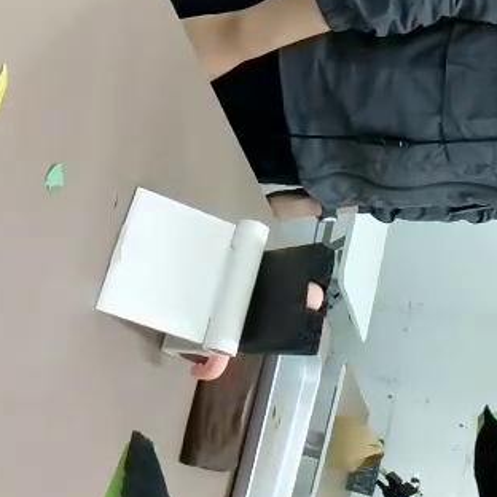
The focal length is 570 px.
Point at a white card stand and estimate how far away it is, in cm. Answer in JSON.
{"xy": [183, 266], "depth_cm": 44.6}
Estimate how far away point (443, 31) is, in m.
0.600
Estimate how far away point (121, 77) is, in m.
0.394
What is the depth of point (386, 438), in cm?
448.5
